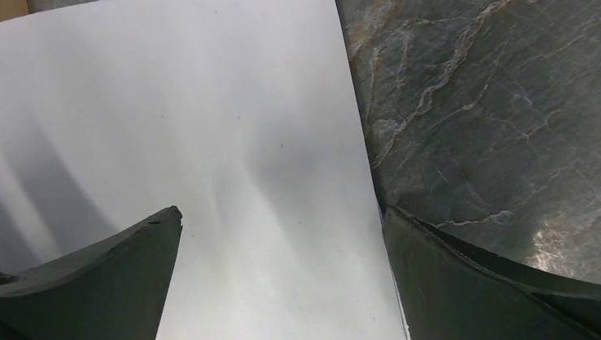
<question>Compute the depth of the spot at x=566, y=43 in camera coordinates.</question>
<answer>4.8 inches</answer>
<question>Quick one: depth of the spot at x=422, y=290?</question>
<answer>4.4 inches</answer>
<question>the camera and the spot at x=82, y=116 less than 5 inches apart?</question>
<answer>no</answer>
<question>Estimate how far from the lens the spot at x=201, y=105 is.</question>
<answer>7.4 inches</answer>
